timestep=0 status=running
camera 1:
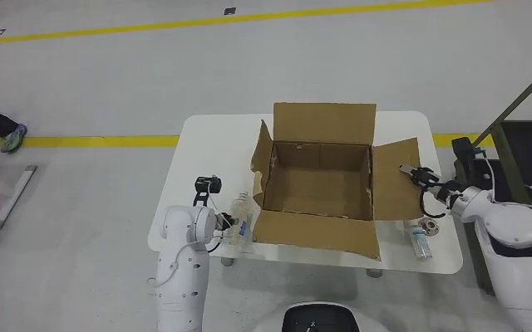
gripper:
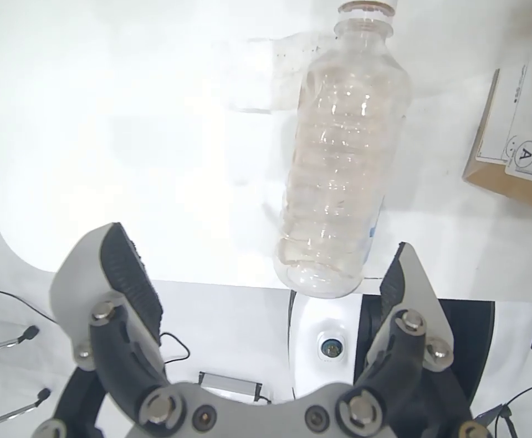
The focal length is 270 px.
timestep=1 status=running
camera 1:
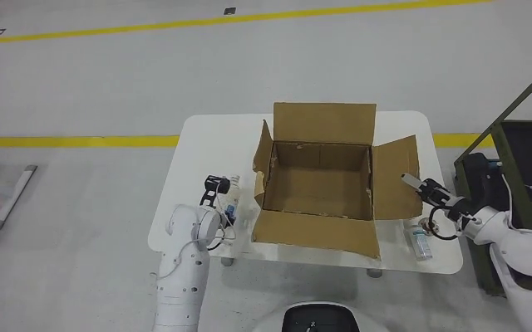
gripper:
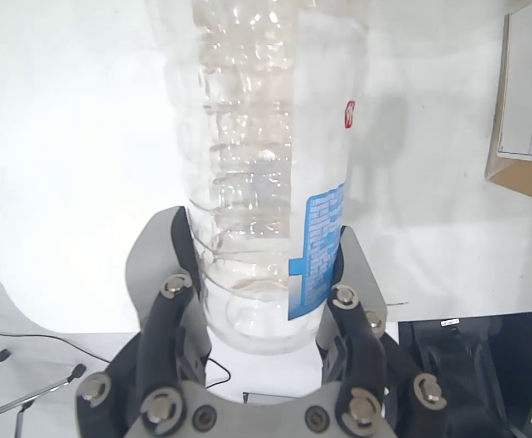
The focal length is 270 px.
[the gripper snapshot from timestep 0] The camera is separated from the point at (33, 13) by 18 centimetres.
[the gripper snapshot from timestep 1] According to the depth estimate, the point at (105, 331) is 25 centimetres from the camera.
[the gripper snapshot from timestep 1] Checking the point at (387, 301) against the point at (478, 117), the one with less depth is the point at (478, 117).
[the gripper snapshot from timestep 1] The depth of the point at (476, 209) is 17 centimetres.
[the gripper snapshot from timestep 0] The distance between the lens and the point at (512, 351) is 60 centimetres.
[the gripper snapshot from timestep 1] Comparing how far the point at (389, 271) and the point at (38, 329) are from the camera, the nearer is the point at (389, 271).
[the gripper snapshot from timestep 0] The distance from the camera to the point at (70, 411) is 7 centimetres.
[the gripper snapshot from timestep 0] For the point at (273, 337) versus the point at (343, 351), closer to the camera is the point at (343, 351).
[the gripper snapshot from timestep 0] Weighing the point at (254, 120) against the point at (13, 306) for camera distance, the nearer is the point at (254, 120).
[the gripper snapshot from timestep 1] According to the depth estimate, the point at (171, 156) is 18 centimetres from the camera.
